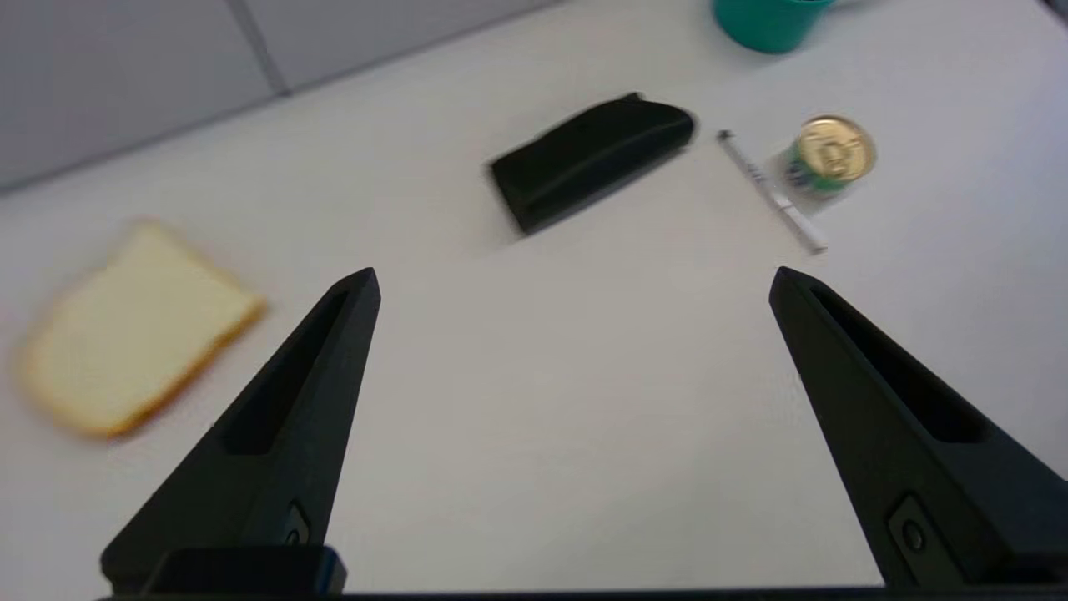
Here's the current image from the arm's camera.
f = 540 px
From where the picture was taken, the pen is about 0.469 m away.
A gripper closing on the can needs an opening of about 0.063 m.
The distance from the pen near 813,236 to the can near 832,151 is 0.074 m.
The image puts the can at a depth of 0.462 m.
